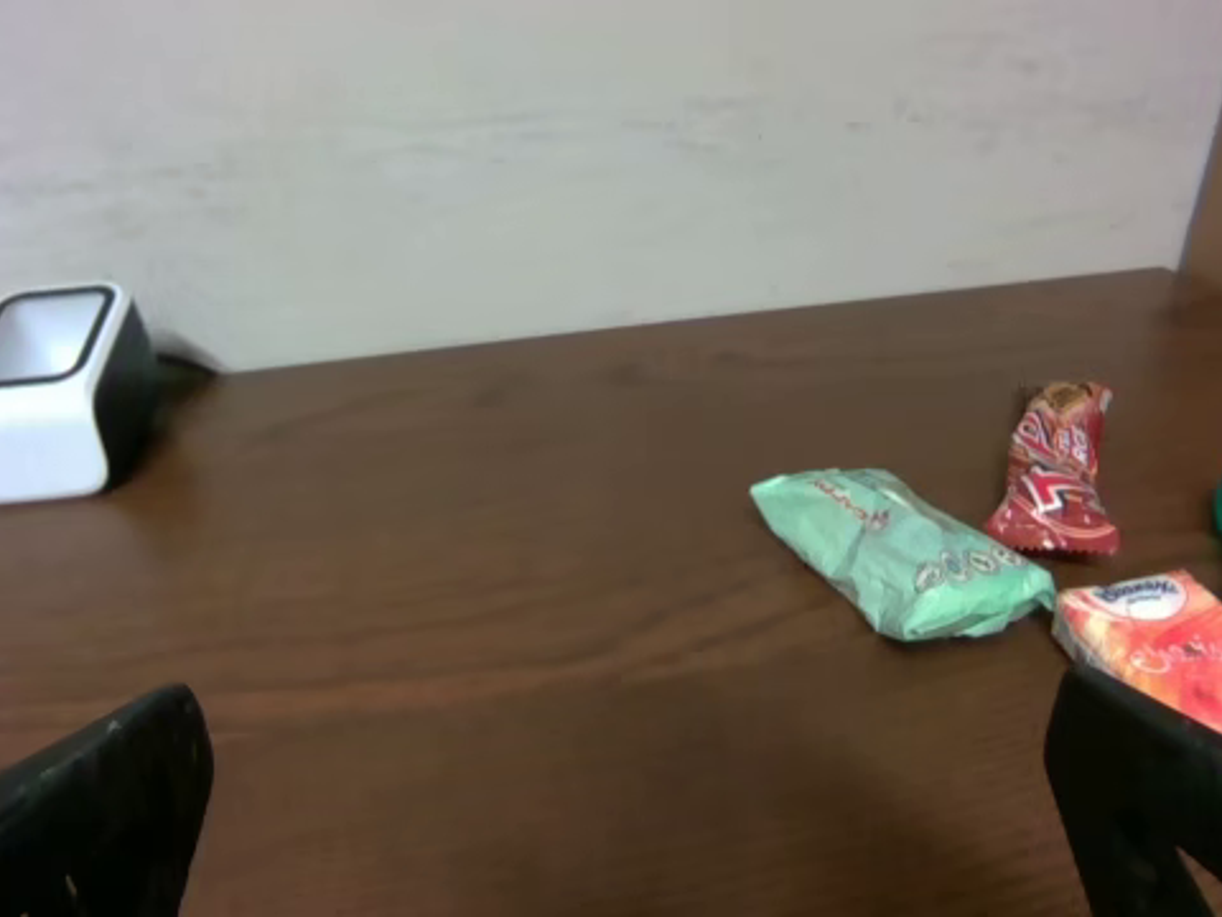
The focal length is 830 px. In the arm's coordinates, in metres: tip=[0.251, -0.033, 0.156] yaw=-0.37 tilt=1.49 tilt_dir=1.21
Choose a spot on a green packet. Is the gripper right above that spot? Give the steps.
Green packet: at (935, 584)
Spot straight below the gripper: below the image
Error right in the image ≈ 0.110 m
Error up in the image ≈ 0.183 m
Image right, in the arm's axes = (cos(yaw), sin(yaw)) = (cos(-0.37), sin(-0.37)) = (0.932, -0.362)
Image up, in the arm's axes = (-sin(yaw), cos(yaw)) = (0.362, 0.932)
Move = error right * image right + error up * image up = 0.110 * (0.932, -0.362) + 0.183 * (0.362, 0.932) = (0.169, 0.131) m
New position = tip + move = (0.251, -0.033) + (0.169, 0.131) = (0.420, 0.098) m
Distance to move = sqrt(0.169^2 + 0.131^2) = 0.214 m
Lined up (within 0.02 m)? 0.214 >= 0.02, so no
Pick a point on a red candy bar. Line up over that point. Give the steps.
Red candy bar: at (1047, 518)
Spot straight below the gripper: below the image
Error right in the image ≈ 0.175 m
Error up in the image ≈ 0.232 m
Image right, in the arm's axes = (cos(yaw), sin(yaw)) = (cos(-0.37), sin(-0.37)) = (0.932, -0.362)
Image up, in the arm's axes = (-sin(yaw), cos(yaw)) = (0.362, 0.932)
Move = error right * image right + error up * image up = 0.175 * (0.932, -0.362) + 0.232 * (0.362, 0.932) = (0.247, 0.153) m
New position = tip + move = (0.251, -0.033) + (0.247, 0.153) = (0.498, 0.120) m
Distance to move = sqrt(0.247^2 + 0.153^2) = 0.291 m
Lined up before the move (within 0.02 m)? 0.291 >= 0.02, so no
